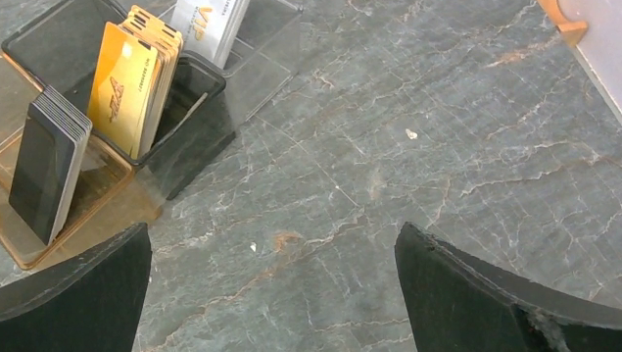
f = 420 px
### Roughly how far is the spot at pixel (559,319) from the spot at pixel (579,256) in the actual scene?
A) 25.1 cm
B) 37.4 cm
A)

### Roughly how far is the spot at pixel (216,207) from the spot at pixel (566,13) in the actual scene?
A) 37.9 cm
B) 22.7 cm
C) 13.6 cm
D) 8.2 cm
A)

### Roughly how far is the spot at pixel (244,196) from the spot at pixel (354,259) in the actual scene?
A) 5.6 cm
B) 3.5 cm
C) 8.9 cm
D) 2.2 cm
C)

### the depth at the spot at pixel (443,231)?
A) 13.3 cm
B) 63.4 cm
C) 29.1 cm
C)

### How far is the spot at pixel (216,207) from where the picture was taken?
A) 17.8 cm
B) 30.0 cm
B)

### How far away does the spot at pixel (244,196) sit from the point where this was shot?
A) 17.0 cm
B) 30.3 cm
B)

